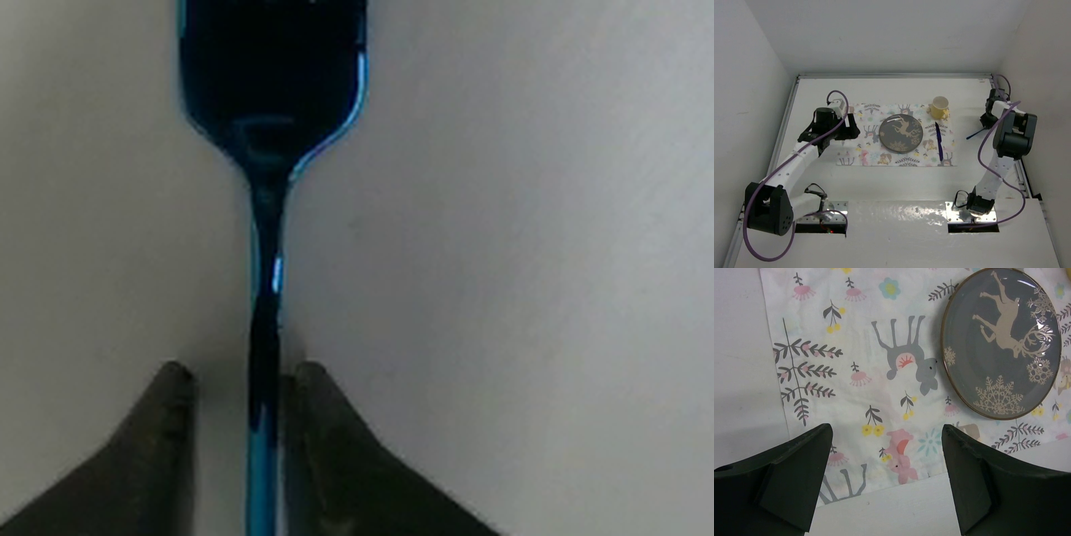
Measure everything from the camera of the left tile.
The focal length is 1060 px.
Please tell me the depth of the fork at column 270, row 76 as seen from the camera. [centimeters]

approximately 13.1 cm

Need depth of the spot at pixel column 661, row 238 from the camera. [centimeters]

approximately 14.9 cm

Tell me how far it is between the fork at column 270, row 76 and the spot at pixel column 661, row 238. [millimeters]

approximately 58 mm

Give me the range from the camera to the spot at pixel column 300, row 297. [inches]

approximately 5.8 in

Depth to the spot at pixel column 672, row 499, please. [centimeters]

approximately 16.5 cm

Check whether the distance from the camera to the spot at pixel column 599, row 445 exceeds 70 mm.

yes

